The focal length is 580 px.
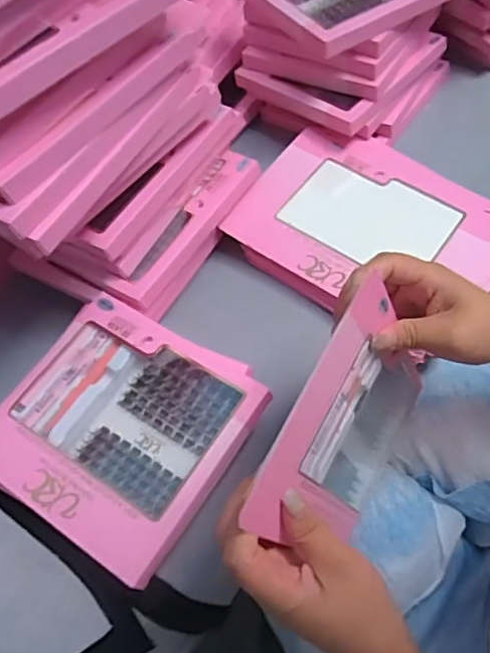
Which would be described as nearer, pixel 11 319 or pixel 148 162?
pixel 148 162

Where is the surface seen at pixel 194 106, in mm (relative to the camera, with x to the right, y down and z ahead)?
(-39, -186, 490)

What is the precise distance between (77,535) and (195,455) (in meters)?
0.093

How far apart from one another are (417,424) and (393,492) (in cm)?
6.5

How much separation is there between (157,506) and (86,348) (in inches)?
5.70

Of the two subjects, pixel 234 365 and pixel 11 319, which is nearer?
pixel 234 365

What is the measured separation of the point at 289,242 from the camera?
545 mm

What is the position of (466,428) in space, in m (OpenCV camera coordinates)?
(0.203, 0.092, 0.504)

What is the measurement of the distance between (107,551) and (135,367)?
0.140 metres

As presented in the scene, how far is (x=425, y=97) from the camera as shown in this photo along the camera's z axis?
0.634m

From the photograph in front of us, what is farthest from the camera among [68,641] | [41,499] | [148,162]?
[148,162]

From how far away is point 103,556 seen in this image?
42.1 cm

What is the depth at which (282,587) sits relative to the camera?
30.9 centimetres

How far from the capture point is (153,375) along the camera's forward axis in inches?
19.34

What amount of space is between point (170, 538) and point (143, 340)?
0.155m

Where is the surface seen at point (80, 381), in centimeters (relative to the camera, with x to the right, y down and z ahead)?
(-12.7, 4.4, 49.6)

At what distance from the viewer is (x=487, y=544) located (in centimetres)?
49.8

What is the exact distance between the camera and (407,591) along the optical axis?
0.458 metres

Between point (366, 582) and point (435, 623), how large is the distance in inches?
6.79

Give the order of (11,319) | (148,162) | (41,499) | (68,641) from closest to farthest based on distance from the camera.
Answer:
1. (68,641)
2. (41,499)
3. (148,162)
4. (11,319)

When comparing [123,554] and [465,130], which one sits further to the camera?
[465,130]

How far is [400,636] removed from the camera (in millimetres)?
317

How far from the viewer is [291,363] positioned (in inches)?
20.40
